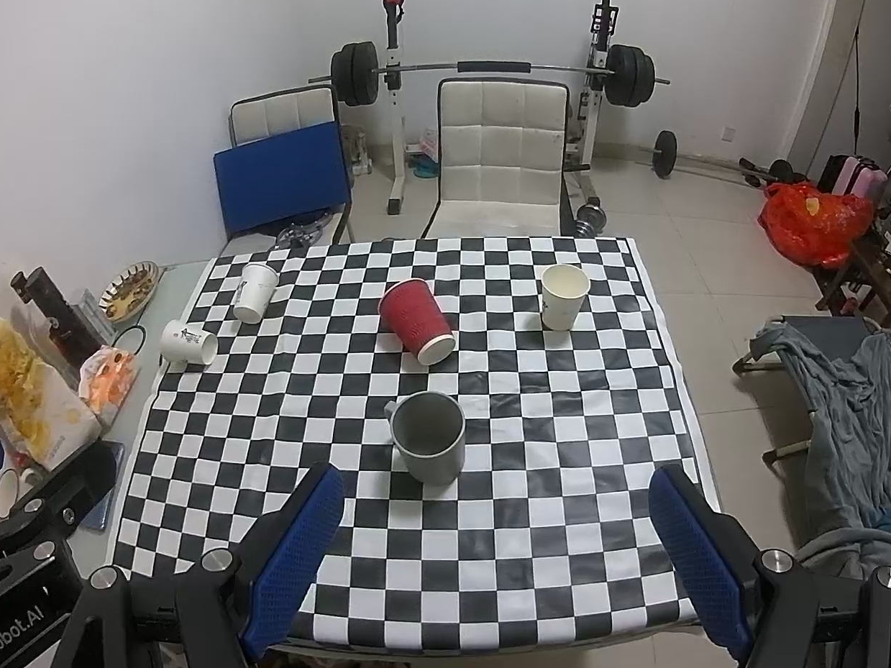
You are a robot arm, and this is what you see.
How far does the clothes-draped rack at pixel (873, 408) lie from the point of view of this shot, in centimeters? About 116.8 cm
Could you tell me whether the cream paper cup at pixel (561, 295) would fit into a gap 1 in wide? No
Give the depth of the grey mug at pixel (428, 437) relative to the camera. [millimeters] About 539 mm
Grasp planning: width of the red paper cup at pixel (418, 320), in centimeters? About 7.6 cm
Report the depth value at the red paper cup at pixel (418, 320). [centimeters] About 61.9 cm
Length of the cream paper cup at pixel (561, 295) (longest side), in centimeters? About 10.4 cm
